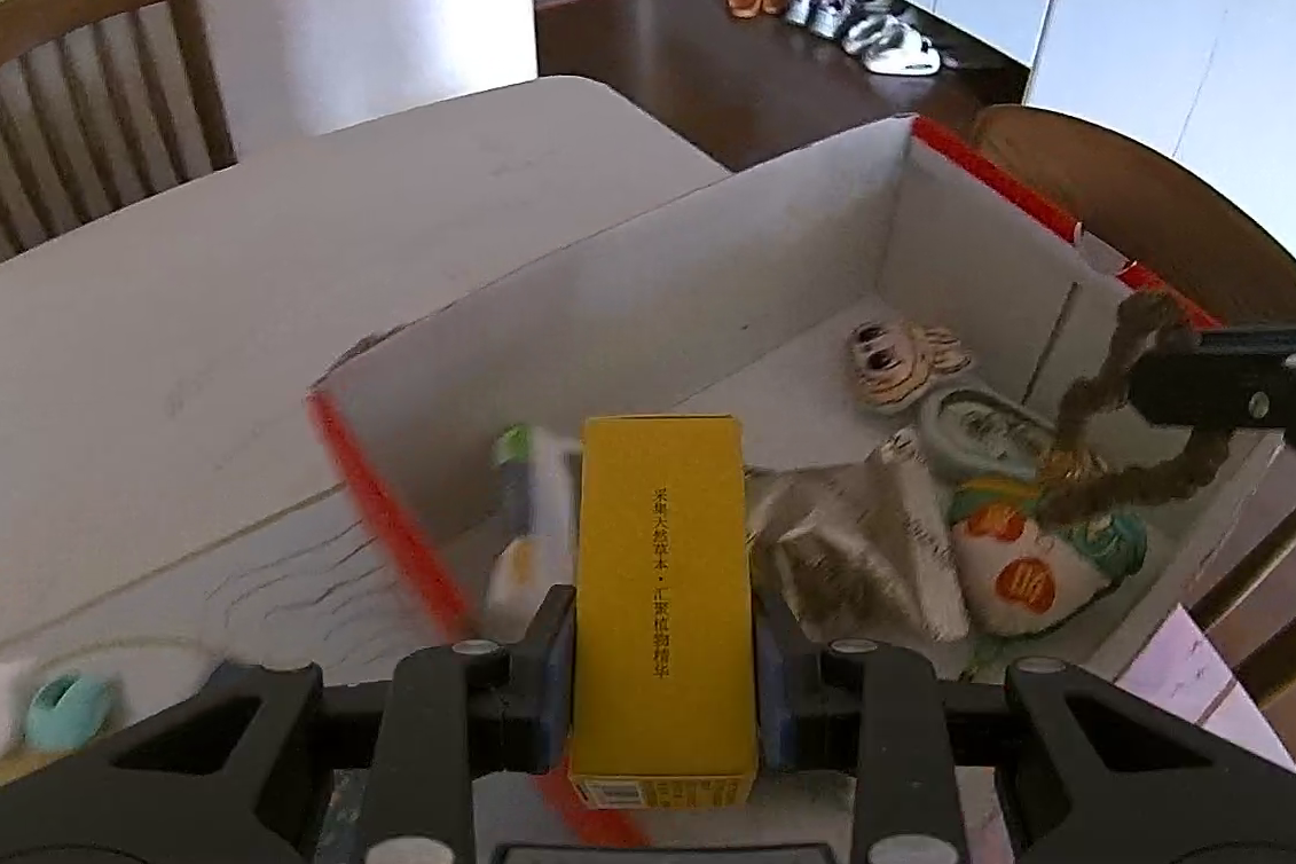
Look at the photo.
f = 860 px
Question: What would you say the width of the yellow box @ (661, 721) is? Answer in centimeters.
Answer: 2.8 centimeters

Question: quick check: the red-and-white cardboard box @ (719, 303) or the yellow box @ (661, 721) closer to cam?
Answer: The yellow box

